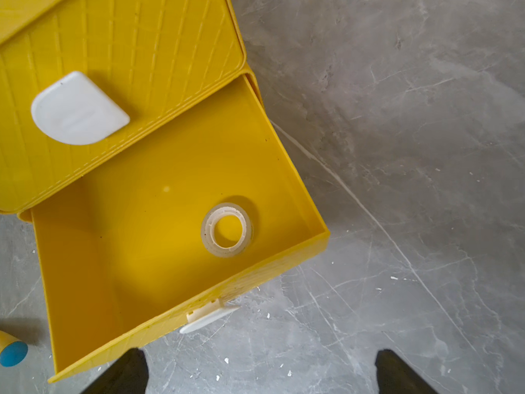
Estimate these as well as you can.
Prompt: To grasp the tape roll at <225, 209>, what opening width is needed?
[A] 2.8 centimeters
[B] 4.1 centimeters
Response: B

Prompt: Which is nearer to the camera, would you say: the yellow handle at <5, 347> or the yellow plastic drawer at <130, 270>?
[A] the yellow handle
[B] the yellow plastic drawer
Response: B

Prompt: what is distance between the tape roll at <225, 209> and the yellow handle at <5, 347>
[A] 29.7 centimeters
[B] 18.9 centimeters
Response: A

